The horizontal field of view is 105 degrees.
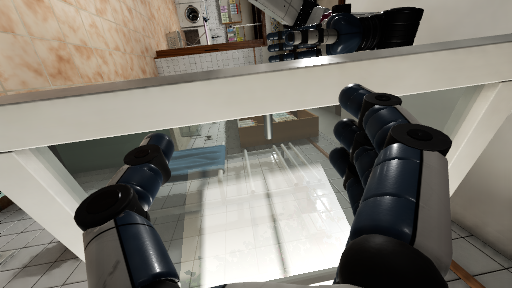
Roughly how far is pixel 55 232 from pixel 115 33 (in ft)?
9.780

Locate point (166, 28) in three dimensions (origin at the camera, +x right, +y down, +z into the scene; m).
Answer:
(-2.081, -2.686, 4.633)

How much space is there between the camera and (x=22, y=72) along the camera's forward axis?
126.7 centimetres

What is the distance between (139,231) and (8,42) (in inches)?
77.38

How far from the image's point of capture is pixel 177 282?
0.066m

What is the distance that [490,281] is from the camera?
1.597 ft

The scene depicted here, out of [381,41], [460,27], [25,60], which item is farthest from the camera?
[25,60]

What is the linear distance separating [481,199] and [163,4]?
238.68 inches

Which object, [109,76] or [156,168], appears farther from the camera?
[109,76]

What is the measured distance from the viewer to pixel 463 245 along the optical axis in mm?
580

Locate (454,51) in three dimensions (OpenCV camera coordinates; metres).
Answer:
(0.203, -0.095, 0.204)

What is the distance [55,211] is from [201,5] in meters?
7.240

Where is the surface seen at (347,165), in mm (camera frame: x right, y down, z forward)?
(58, 14, 127)

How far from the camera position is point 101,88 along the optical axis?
186 mm

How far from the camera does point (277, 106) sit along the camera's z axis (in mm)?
209

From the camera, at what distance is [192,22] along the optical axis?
6.067 m

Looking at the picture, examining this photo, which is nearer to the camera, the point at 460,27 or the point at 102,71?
the point at 460,27

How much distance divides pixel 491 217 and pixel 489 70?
0.593m

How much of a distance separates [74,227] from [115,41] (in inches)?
114.49

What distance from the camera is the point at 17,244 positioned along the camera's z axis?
799 mm

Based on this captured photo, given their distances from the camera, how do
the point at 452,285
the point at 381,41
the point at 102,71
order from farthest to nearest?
the point at 102,71 > the point at 452,285 > the point at 381,41

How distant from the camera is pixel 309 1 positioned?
0.574 m

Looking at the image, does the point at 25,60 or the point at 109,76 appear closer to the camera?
the point at 25,60
